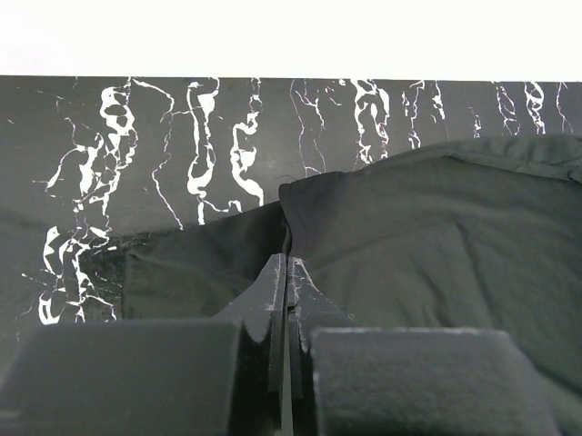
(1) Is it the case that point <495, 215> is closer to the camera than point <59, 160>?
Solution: no
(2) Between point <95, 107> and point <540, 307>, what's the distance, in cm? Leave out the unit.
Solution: 46.8
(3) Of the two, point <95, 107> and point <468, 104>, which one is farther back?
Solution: point <468, 104>
